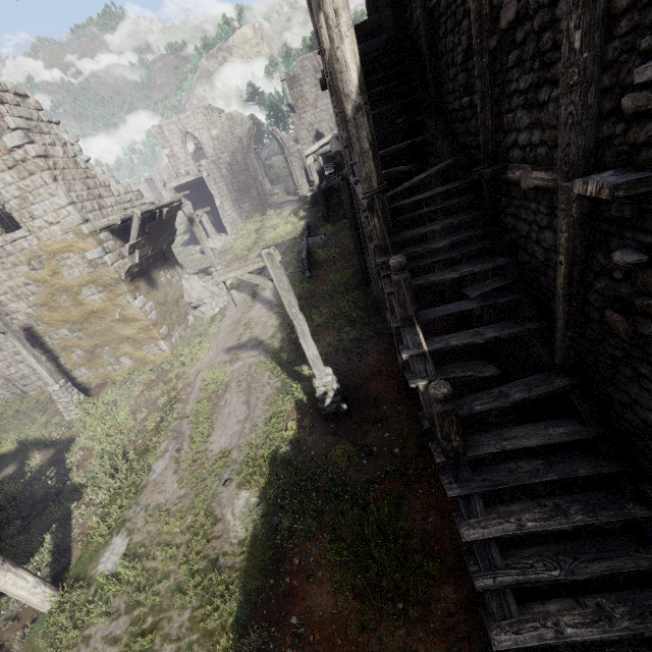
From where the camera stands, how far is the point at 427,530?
5930 millimetres

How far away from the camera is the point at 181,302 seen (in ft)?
59.4

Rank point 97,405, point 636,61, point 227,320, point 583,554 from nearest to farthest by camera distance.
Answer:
point 636,61
point 583,554
point 97,405
point 227,320

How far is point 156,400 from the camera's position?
12875mm

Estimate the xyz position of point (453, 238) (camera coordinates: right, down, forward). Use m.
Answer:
(2.41, -1.64, 6.15)

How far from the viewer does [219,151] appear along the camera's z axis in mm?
32562

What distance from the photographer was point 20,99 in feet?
38.0

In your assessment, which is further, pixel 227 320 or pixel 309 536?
pixel 227 320

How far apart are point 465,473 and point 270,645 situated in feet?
14.0

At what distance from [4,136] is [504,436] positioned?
1694 cm

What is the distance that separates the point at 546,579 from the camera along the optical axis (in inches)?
159

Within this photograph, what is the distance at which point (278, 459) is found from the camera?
27.7ft

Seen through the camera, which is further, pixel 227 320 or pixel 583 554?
pixel 227 320

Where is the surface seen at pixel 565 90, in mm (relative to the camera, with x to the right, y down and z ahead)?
(2471, -2429, 3357)

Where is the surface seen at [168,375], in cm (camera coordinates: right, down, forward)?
(-679, 213, 1405)

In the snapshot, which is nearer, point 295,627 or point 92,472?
point 295,627

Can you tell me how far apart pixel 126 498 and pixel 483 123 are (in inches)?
472

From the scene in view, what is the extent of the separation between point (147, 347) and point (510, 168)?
15.5 meters

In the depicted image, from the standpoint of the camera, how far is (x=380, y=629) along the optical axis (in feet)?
16.5

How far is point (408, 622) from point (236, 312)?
1428 cm

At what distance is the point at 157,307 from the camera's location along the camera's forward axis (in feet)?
51.1

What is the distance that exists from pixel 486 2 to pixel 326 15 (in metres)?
2.31

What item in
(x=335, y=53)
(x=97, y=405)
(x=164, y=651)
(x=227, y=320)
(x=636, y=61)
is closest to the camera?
(x=636, y=61)
